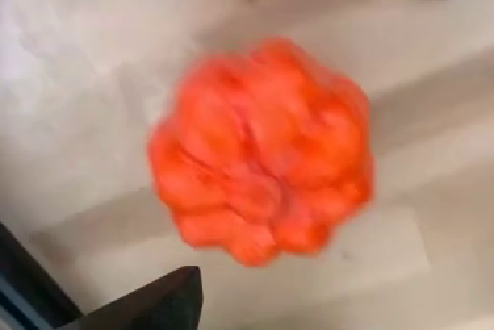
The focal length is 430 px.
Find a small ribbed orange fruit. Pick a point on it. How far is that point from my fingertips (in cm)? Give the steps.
Where the fingertips would meet: pixel (350, 286), depth ≈ 11.0 cm
Small ribbed orange fruit: pixel (262, 149), depth ≈ 12.5 cm
Forward = object depth - fingertip depth = 12.5 - 11.0 = 1.5 cm
Right of the fingertips ≈ -2.4 cm
Down from the fingertips ≈ -3.7 cm
Total distance = √(forward² + right² + down²) = √(1.5² + (-2.4)² + (-3.7)²) = 4.7 cm
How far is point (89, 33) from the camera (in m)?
0.16
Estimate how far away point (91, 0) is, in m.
0.15
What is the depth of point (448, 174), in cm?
19.3
